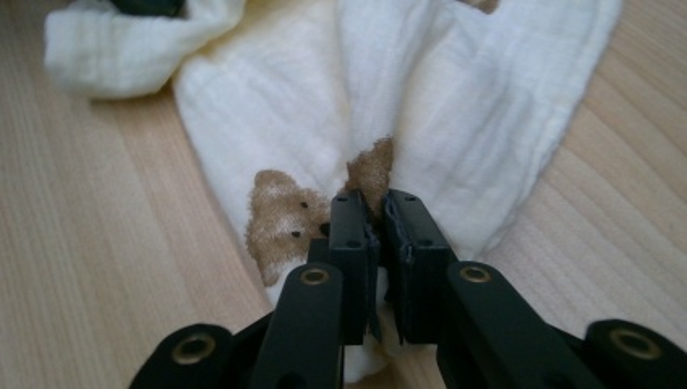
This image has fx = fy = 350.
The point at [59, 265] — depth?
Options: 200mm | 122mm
122mm

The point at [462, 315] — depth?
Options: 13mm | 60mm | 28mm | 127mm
60mm

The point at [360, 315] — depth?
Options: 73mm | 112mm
73mm

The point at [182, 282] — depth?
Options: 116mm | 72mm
116mm

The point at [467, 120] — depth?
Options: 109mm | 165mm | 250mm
109mm

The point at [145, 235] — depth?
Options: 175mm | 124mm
124mm

